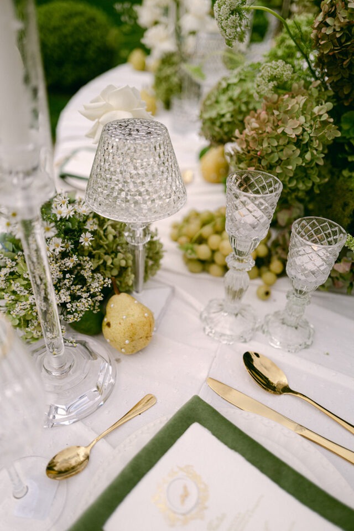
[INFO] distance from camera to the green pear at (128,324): 0.617 metres
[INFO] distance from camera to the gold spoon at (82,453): 0.526 metres
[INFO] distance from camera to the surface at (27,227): 0.467 metres
